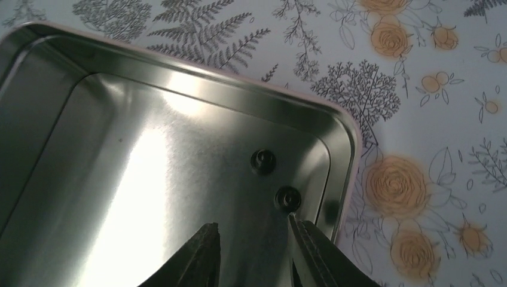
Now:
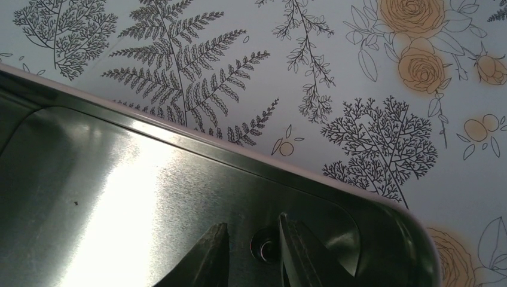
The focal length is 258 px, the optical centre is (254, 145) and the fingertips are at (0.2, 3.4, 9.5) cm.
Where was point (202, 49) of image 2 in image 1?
[218, 28]
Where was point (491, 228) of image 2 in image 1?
[439, 155]
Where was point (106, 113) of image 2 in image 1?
[139, 72]
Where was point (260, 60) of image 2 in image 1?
[263, 35]
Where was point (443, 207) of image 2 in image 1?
[404, 141]
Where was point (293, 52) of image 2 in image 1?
[289, 29]
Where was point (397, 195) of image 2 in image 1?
[369, 133]
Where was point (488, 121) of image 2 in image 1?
[441, 77]
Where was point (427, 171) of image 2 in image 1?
[392, 115]
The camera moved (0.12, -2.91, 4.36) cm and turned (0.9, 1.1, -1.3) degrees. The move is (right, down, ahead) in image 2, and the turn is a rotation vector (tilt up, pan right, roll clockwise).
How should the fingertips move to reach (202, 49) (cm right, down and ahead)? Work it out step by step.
Same point in image 1: (218, 28)
Lens distortion: small
Without the rotation = (218, 28) rotated by (-0.9, -1.1, 1.3) degrees = (216, 32)
Shift in y = 32 - 49 = -17 px
Pixels from centre = 32 - 145 = -113 px
Depth = (focal length * move down - pixels from centre * move ahead) / shift = (258 * (-2.91) - (-113) * 4.36) / (-17) = (-750.78 - (-492.68)) / (-17) = -258.1 / (-17) = 15.2 cm
Right of the camera = (x - centre x) * depth / focal length = (202 - 254) * 15.2 / 258 = -3.1 cm
Down from the camera = (y - centre y) * depth / focal length = (49 - 145) * 15.2 / 258 = -5.7 cm
From the fingertips = (right, down, depth) - fingertips = (-3.1, -5.7, 15.2) - (0.2, 3.4, 9.5) = (-3.3, -9.1, 5.7) cm
Would closing now pinch that exact spot? no
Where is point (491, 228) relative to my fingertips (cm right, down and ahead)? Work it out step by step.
Same point in image 1: (439, 155)
Lens distortion: small
Without the rotation = (439, 155) rotated by (-0.9, -1.1, 1.3) degrees = (431, 163)
Shift in y = 163 - 228 = -65 px
Pixels from centre = 163 - 145 = 18 px
Depth = (focal length * move down - pixels from centre * move ahead) / shift = (258 * (-2.91) - 18 * 4.36) / (-65) = (-750.78 - 78.48) / (-65) = -829.26 / (-65) = 12.8 cm
Right of the camera = (x - centre x) * depth / focal length = (491 - 254) * 12.8 / 258 = 11.8 cm
Down from the camera = (y - centre y) * depth / focal length = (228 - 145) * 12.8 / 258 = 4.1 cm
From the fingertips = (right, down, depth) - fingertips = (11.8, 4.1, 12.8) - (0.2, 3.4, 9.5) = (11.6, 0.7, 3.3) cm
Would closing now pinch that exact spot? no
